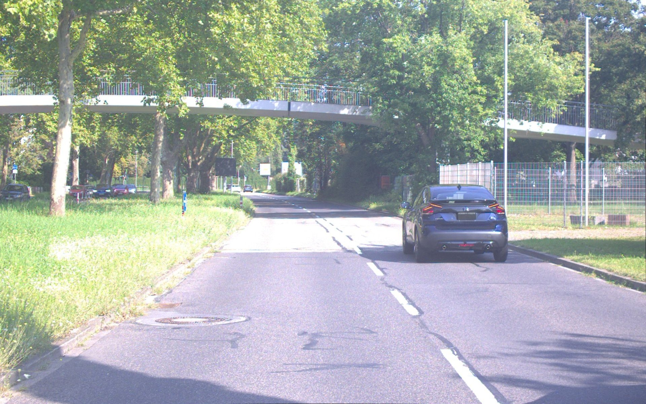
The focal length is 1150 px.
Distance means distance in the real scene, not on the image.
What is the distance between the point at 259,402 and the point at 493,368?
230 centimetres

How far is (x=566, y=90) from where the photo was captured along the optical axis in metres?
50.6

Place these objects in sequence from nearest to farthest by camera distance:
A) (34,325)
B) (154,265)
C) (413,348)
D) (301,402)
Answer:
(301,402)
(34,325)
(413,348)
(154,265)

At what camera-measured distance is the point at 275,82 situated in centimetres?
4478

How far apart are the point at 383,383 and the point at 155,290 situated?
747cm

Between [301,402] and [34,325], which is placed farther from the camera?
[34,325]

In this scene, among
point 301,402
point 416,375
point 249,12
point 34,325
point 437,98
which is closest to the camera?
point 301,402

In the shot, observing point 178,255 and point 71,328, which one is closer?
point 71,328

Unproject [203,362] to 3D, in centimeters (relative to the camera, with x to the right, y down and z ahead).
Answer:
(-100, 139, 979)

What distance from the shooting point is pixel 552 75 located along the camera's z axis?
49.9 metres

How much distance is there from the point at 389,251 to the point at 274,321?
12.8 metres

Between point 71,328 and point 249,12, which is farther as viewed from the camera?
point 249,12

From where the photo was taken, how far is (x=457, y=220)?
21.4 meters

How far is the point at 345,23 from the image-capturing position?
5268 centimetres

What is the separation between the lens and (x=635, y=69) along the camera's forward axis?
200 feet

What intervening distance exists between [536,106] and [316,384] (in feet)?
155

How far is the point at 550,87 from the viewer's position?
168 ft

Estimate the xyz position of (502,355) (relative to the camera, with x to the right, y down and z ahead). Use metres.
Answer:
(1.60, 1.37, 10.15)

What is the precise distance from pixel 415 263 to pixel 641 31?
47.4 m

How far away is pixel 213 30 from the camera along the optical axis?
39.3m

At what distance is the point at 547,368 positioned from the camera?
31.1ft

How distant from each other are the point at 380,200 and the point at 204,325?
5772cm

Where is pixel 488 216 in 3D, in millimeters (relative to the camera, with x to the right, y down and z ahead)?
(3131, 349, 21591)
